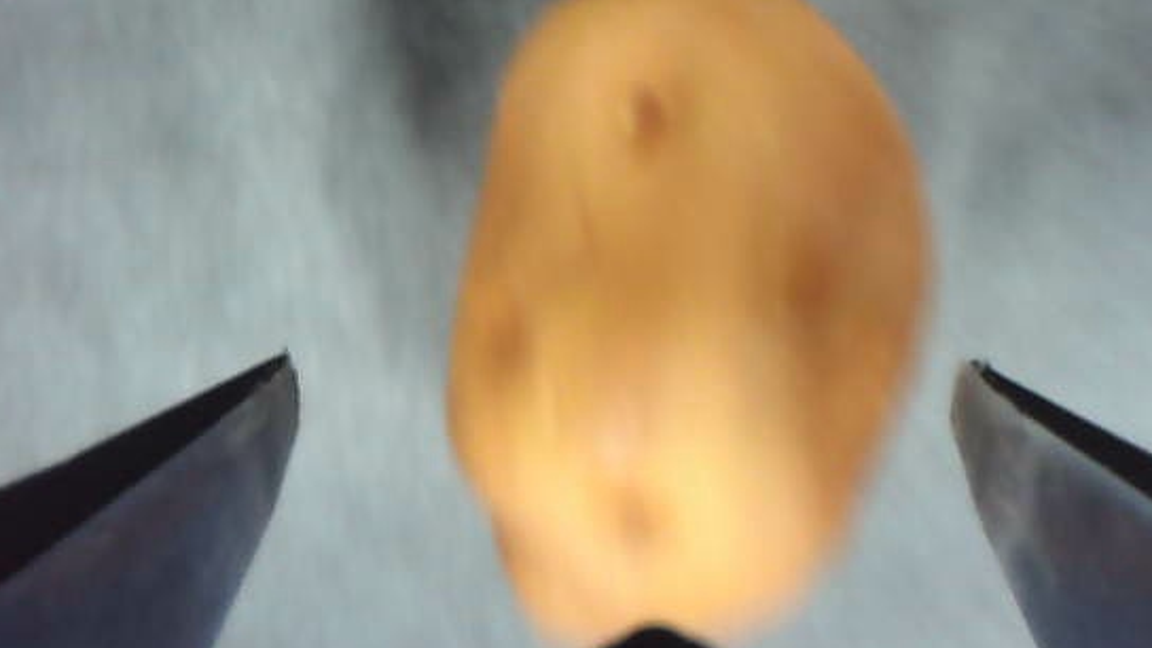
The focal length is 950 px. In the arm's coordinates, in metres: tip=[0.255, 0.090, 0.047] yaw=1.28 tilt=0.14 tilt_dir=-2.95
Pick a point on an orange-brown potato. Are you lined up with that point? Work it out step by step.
Orange-brown potato: pixel (695, 282)
Where the gripper would land: (643, 380)
Error right in the image ≈ 0.007 m
Error up in the image ≈ 0.020 m
Image right, in the arm's axes = (cos(yaw), sin(yaw)) = (cos(1.28), sin(1.28)) = (0.287, 0.958)
Image up, in the arm's axes = (-sin(yaw), cos(yaw)) = (-0.958, 0.287)
Move = error right × image right + error up × image up = 0.007 × (0.287, 0.958) + 0.020 × (-0.958, 0.287) = (-0.017, 0.012) m
New position = tip + move = (0.255, 0.090) + (-0.017, 0.012) = (0.238, 0.102) m
Length of the move = √((-0.017)² + 0.012²) = 0.021 m
Lined up (within 0.02 m)? 0.021 ≥ 0.02, so no
